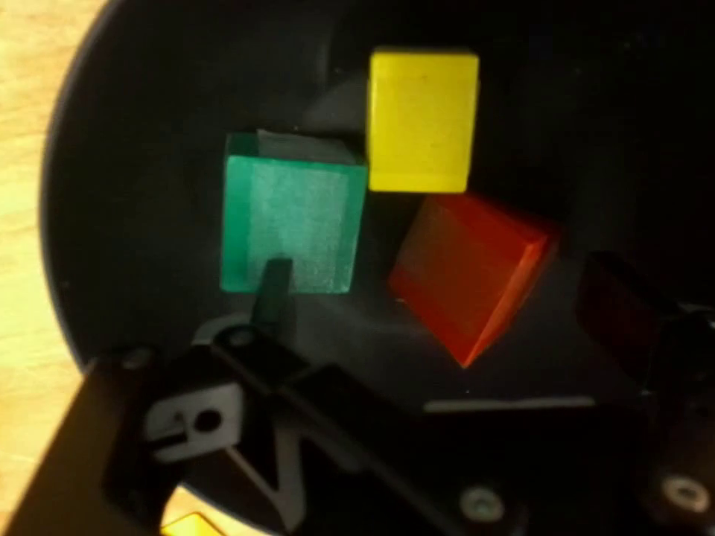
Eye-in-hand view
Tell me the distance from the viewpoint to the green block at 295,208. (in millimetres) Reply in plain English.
It's 148 millimetres away.

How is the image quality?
Slightly blurry, with dark shadowed areas

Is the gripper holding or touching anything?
Possibly touching the green block

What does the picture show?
A robot gripper reaches over colored blocks in a round black container on a light wooden surface.

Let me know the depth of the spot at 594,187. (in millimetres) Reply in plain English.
Depth: 168 millimetres.

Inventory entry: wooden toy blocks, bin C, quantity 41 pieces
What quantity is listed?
41 pieces

